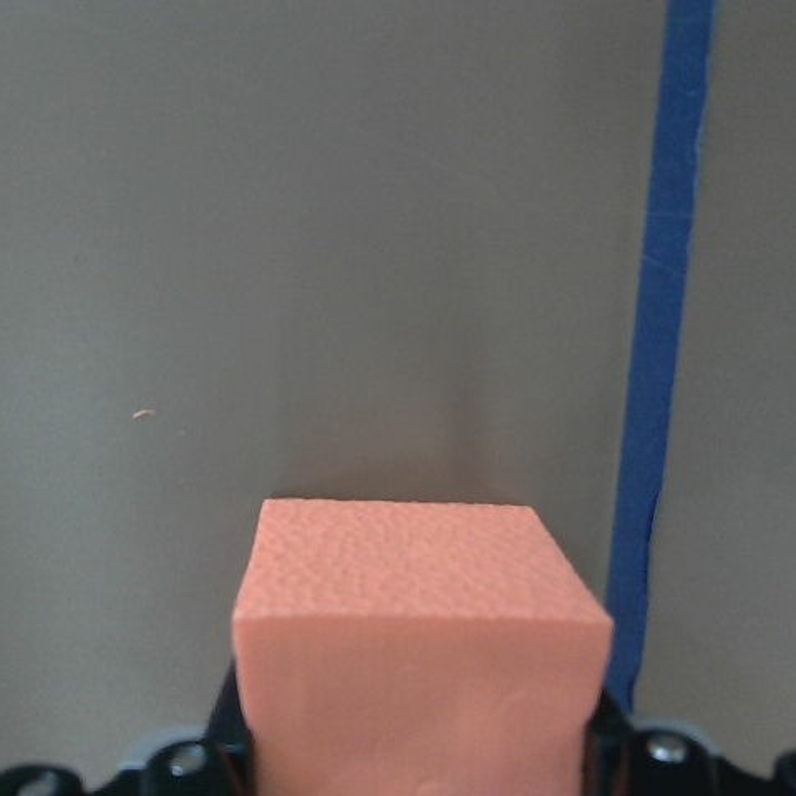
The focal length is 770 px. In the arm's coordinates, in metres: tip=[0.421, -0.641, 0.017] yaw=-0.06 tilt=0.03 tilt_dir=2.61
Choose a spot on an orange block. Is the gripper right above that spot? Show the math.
Orange block: pixel (425, 642)
Going straight down, the gripper lands at: (402, 678)
Gap right in the picture ≈ 0.002 m
Gap up in the picture ≈ 0.025 m
Picture right, in the arm's axes = (cos(yaw), sin(yaw)) = (cos(-0.06), sin(-0.06)) = (0.998, -0.060)
Picture up, in the arm's axes = (-sin(yaw), cos(yaw)) = (0.060, 0.998)
Move = gap right × picture right + gap up × picture up = 0.002 × (0.998, -0.060) + 0.025 × (0.060, 0.998) = (0.003, 0.025) m
New position = tip + move = (0.421, -0.641) + (0.003, 0.025) = (0.424, -0.616) m
Distance to move = √(0.003² + 0.025²) = 0.025 m
Lined up (within 0.02 m)? 0.025 ≥ 0.02, so no
